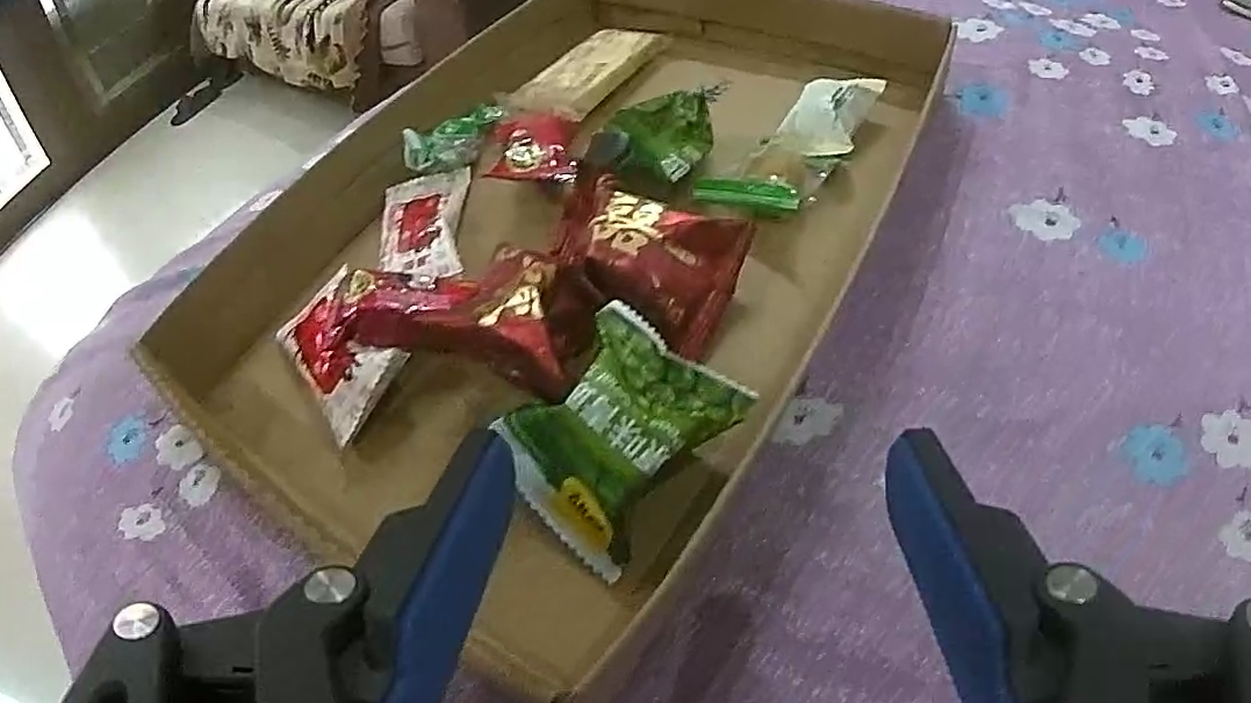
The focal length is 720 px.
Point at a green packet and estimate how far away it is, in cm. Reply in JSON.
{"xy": [588, 456], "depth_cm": 16.6}
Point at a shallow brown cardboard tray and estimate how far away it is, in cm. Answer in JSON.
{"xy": [555, 635], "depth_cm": 15.8}
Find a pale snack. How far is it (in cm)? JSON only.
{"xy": [349, 378], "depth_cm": 20.1}
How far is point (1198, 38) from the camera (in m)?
0.341
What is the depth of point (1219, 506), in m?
0.159
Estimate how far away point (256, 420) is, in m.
0.210
